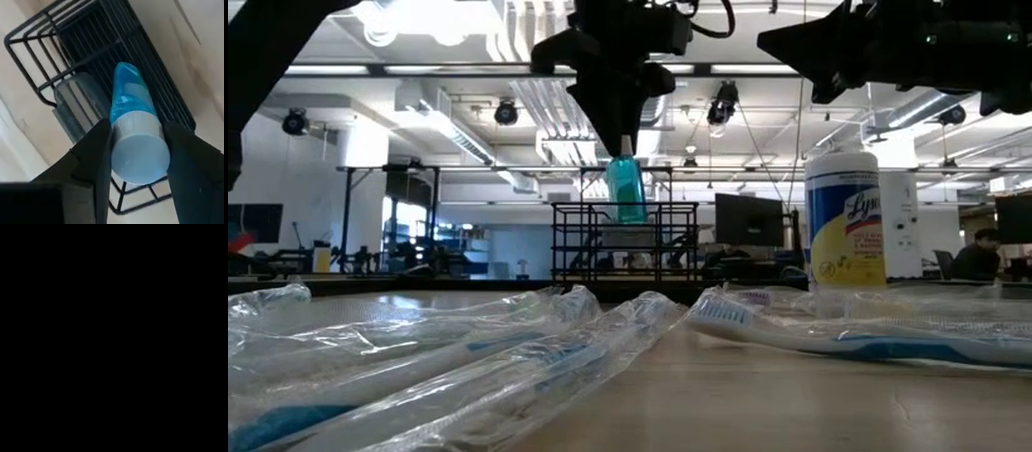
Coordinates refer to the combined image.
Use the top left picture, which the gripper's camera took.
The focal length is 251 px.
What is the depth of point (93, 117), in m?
0.193
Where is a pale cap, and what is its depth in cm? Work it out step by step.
Location: (131, 120)
Opposite edges: (140, 112), (140, 185)
Size in the image = 185 - 112 = 73 px
True size ≈ 2.7 cm
Distance from the camera = focal length × true size / size in the image = 251 × 2.7 / 73 = 9.3 cm
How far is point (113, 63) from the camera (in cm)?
24.8
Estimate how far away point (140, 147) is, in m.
0.088
